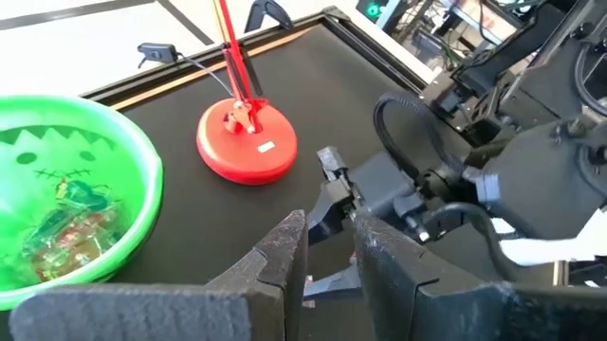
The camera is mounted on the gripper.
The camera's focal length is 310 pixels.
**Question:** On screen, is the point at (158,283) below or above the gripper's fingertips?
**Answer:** below

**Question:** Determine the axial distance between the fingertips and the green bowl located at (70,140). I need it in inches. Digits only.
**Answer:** 7.0

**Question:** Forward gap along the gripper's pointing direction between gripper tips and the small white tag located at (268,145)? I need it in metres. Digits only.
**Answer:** 0.339

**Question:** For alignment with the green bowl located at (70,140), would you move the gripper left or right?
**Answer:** left

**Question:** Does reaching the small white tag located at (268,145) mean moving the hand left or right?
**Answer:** left

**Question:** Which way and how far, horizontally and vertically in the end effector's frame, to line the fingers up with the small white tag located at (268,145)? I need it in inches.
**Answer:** 2.6 left / 2.4 down

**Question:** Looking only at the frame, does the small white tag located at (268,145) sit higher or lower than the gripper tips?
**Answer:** higher

